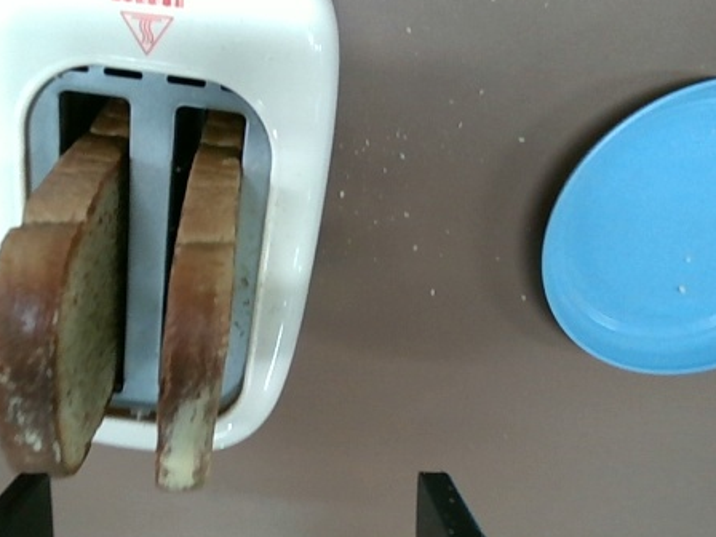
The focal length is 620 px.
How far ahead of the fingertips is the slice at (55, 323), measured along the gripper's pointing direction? 0.013 m.
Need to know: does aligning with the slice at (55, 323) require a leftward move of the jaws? Yes.
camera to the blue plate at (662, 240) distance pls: 0.399 m.
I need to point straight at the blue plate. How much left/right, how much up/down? 0.261 m right, 0.048 m up.
